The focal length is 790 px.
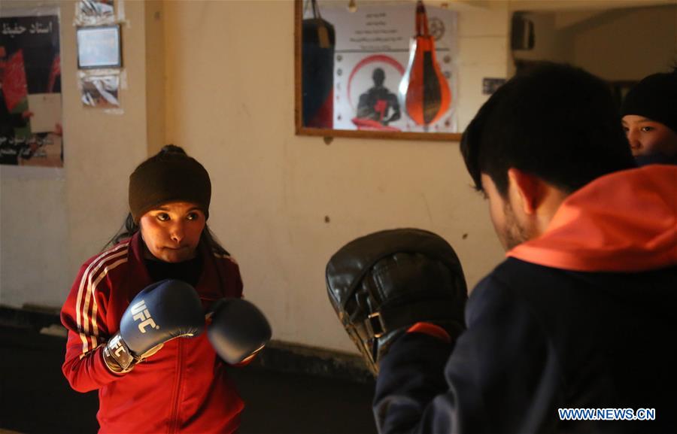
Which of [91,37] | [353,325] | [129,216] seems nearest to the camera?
[353,325]

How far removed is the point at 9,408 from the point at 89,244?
1.17 m

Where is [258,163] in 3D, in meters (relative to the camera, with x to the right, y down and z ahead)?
(-0.42, -0.28, 4.18)

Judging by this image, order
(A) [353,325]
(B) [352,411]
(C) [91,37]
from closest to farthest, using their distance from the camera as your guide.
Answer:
(A) [353,325] → (B) [352,411] → (C) [91,37]

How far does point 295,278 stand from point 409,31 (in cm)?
140

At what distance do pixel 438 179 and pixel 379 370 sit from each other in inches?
107

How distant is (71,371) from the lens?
1.76 m

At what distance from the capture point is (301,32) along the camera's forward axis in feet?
13.0

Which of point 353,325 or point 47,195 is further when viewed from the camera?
point 47,195

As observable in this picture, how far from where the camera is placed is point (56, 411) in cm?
366

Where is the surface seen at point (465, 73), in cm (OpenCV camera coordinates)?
(57, -65, 357)

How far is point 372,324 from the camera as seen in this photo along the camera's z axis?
118cm

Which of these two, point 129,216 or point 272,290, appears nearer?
point 129,216

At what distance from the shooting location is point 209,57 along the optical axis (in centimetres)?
423

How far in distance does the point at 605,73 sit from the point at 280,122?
2023 mm

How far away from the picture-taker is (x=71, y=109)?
4562mm

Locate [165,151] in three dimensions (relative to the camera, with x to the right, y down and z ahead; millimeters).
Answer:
(-424, -160, 1941)

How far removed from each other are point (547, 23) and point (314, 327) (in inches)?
75.7

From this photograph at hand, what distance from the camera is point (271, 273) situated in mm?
4234

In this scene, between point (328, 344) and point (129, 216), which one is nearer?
point (129, 216)

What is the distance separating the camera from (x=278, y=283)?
4227 mm

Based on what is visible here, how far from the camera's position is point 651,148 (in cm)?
204

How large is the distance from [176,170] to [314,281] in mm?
2349
